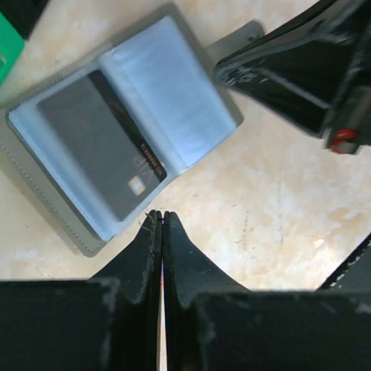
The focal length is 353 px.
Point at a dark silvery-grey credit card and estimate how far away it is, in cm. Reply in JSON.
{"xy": [101, 154], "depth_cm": 21.5}
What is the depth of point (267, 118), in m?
0.29
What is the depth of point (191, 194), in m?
0.27
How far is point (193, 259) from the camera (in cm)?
9.3
